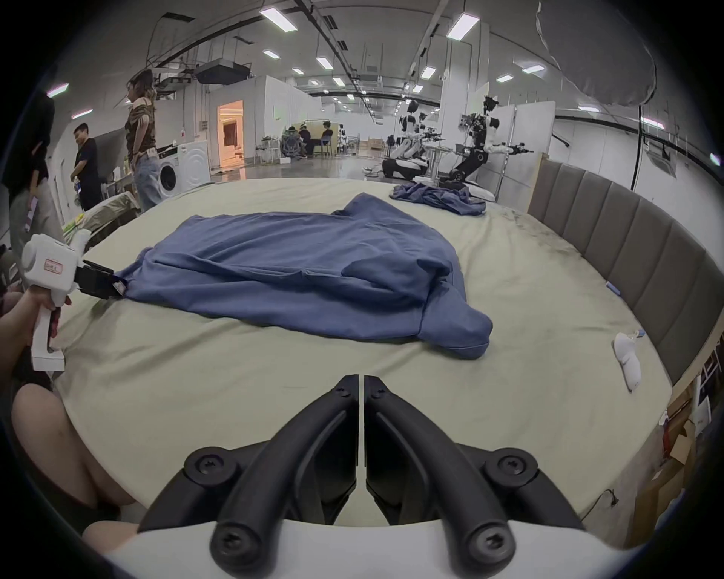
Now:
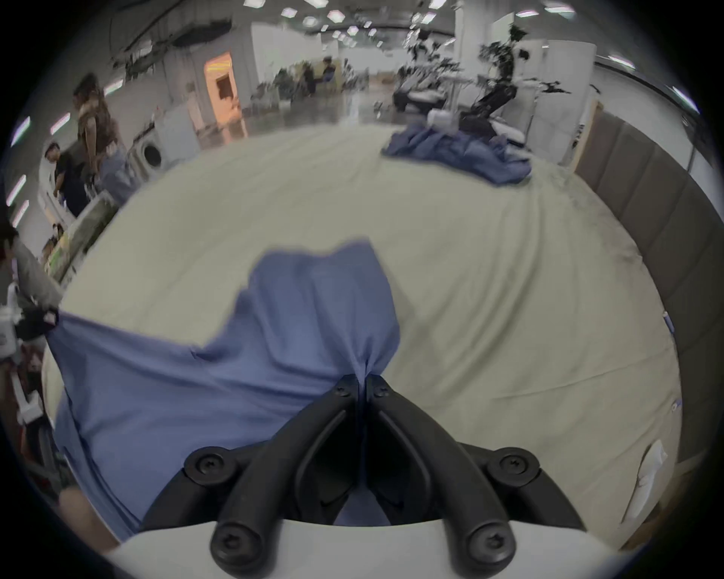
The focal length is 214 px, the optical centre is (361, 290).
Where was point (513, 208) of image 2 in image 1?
[470, 224]
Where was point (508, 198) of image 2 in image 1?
[468, 221]
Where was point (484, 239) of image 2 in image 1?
[452, 233]
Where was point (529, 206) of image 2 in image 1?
[482, 225]
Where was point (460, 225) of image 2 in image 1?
[439, 228]
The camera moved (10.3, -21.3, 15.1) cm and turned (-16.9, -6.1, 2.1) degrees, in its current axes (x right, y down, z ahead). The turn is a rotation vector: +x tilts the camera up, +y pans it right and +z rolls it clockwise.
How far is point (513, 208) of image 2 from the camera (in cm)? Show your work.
Same point in image 1: (470, 224)
Lens distortion: too large to triangulate
Estimated depth ≈ 29.3 cm
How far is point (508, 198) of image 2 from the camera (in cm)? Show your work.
Same point in image 1: (468, 221)
Lens distortion: too large to triangulate
Estimated depth ≈ 31.1 cm
